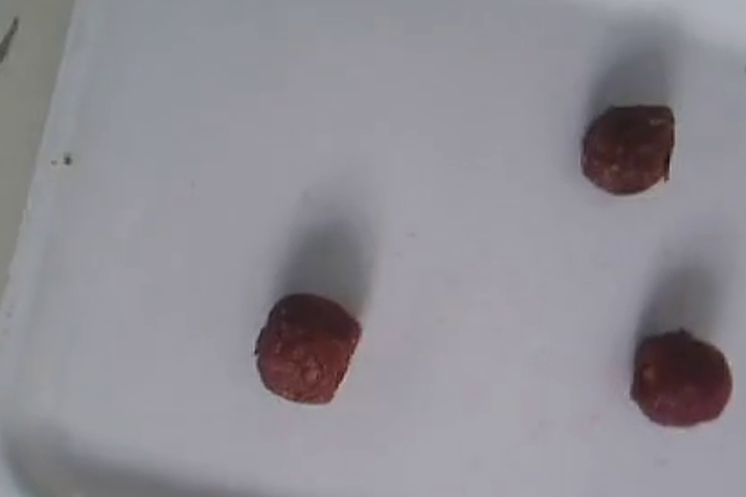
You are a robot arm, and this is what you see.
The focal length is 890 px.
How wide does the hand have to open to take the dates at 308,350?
Just about 24 millimeters.
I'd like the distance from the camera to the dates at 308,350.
230 millimeters or so.
